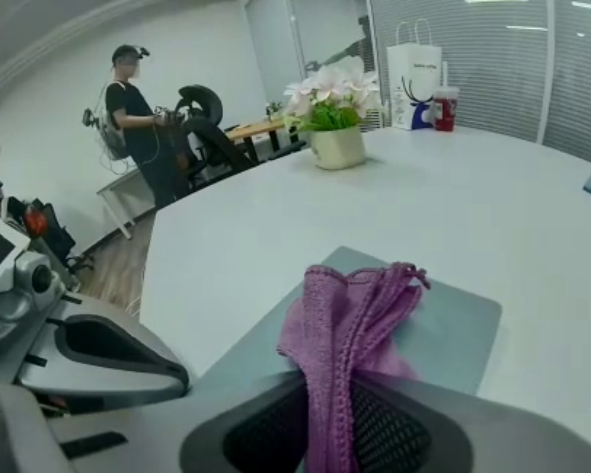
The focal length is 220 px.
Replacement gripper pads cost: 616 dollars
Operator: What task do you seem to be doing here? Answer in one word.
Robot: Folding
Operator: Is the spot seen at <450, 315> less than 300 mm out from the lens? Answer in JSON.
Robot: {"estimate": true}
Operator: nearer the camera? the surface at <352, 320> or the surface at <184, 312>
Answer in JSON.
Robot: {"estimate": "surface at <352, 320>"}
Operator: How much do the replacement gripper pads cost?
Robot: 616 dollars
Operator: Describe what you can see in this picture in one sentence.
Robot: A gripper holds a purple cloth over a grey-green mat on a white table, with a pot of pale flowers, a white paper bag and a red cup further back and a person in a black cap standing in the room behind.
